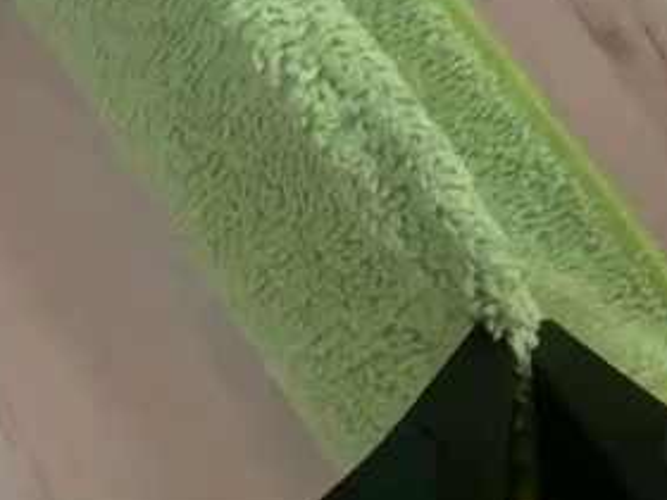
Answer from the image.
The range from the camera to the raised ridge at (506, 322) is 10 cm.
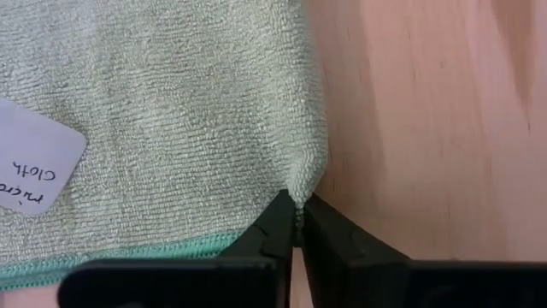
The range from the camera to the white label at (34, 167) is 11 cm.
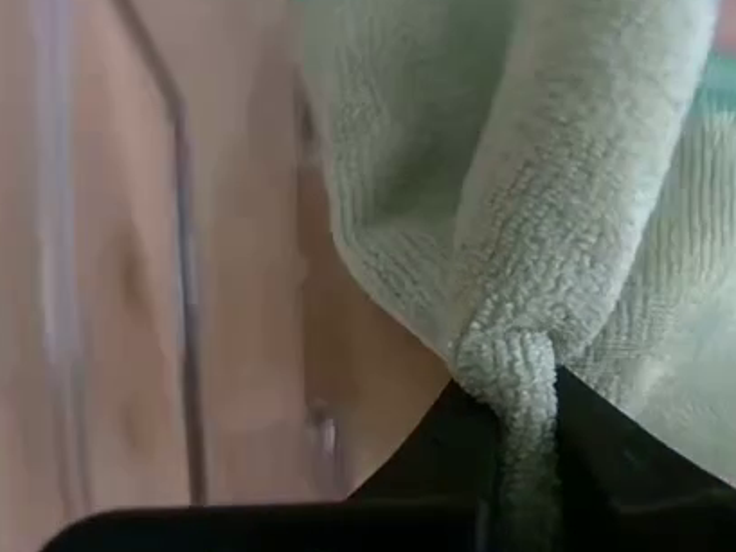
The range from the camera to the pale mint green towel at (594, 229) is 9 cm.
